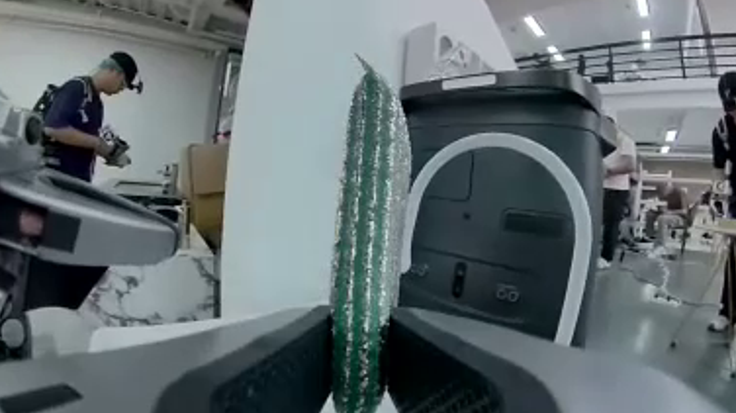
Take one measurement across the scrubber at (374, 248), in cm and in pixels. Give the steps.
Real span ≈ 2.3 cm
Opposite edges: (336, 244), (400, 251)
Apparent span = √((400 − 336)² + (251 − 244)²) = 64 px
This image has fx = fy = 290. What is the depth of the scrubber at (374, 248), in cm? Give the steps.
Distance from the camera = focal length × real span / apparent span = 290 × 2.3 / 64 = 10.4 cm
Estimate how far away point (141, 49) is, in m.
2.676
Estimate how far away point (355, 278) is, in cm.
9.8
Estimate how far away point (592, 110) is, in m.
0.567
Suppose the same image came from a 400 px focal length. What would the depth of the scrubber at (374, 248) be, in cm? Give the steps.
Distance from the camera = focal length × real span / apparent span = 400 × 2.3 / 64 = 14.4 cm
